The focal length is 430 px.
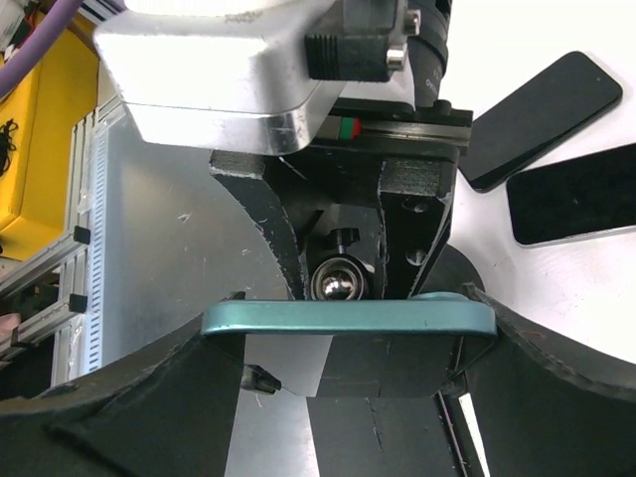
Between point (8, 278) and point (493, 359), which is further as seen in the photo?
point (8, 278)

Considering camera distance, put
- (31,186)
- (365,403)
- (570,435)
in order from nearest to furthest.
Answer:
(570,435)
(365,403)
(31,186)

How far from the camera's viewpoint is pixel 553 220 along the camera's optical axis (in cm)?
34.1

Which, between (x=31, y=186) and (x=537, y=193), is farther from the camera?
(x=31, y=186)

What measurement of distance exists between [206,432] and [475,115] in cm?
40.0

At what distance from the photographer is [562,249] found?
1.091 ft

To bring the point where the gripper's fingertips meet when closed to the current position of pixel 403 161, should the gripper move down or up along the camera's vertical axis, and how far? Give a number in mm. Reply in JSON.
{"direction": "up", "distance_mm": 43}

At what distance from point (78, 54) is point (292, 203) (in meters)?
3.07

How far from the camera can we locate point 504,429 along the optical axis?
0.319ft

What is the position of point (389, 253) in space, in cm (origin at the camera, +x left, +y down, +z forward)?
(-2.6, 0.6, 15.5)

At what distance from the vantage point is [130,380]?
80mm

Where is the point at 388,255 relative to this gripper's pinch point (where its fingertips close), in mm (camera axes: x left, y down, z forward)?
(-14, -13, 7)

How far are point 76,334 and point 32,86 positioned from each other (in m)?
2.26

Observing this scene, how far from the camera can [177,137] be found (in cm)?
9.4

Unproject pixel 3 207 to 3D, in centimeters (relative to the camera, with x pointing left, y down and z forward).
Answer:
(152.9, -15.2, 222.7)

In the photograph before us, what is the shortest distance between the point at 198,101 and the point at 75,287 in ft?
2.48

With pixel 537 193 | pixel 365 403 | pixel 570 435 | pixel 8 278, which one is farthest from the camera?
pixel 8 278

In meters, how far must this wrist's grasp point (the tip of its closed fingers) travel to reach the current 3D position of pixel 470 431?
0.25

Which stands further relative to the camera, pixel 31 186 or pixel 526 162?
pixel 31 186

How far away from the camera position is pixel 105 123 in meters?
0.86

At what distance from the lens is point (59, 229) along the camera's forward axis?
229.7 centimetres

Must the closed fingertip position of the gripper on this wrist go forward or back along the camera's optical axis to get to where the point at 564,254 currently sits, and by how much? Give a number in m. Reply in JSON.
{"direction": "forward", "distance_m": 0.182}

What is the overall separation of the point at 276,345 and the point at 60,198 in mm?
2600

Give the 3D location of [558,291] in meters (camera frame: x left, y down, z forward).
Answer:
(-0.193, 0.042, 0.325)

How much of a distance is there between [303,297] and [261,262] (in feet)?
1.08

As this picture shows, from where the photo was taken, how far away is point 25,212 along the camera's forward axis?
219.0cm

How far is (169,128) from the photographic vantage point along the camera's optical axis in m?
0.09
